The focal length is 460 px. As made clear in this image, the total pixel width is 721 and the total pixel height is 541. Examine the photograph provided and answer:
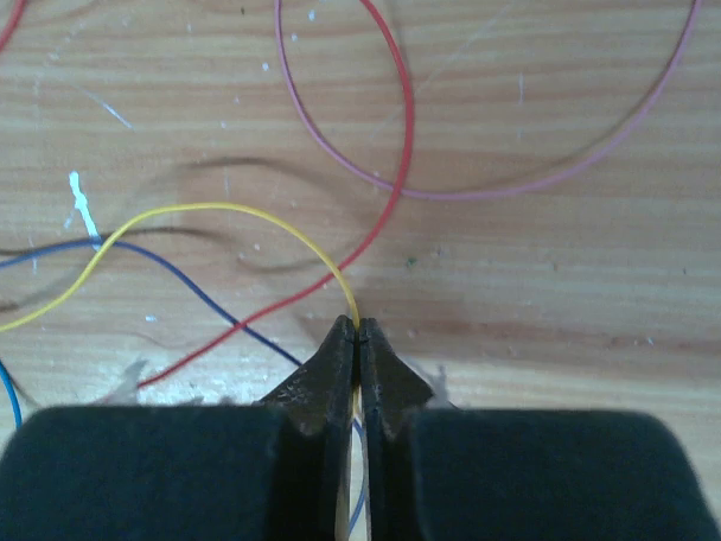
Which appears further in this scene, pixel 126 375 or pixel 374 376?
pixel 126 375

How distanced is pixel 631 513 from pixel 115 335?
16.7cm

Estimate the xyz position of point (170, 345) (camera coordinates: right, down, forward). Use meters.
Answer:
(-0.066, 0.026, 0.160)

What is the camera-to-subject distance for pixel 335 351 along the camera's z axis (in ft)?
0.37

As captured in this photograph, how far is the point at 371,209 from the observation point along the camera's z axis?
5.68 inches

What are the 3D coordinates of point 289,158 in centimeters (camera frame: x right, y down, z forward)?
(-2.2, -3.5, 14.2)

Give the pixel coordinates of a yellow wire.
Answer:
[222,207]

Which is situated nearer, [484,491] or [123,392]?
[484,491]

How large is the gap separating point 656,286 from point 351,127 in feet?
0.35

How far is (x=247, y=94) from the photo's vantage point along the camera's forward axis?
13.9 centimetres

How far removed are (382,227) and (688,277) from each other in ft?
0.32

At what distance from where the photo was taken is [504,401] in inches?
6.17

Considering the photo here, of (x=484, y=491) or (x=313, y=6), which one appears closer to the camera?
(x=484, y=491)

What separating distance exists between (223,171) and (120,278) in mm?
52

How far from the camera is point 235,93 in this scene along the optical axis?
0.455 ft

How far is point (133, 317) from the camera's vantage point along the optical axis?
159 mm

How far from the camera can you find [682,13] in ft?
0.41

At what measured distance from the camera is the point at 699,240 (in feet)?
0.46
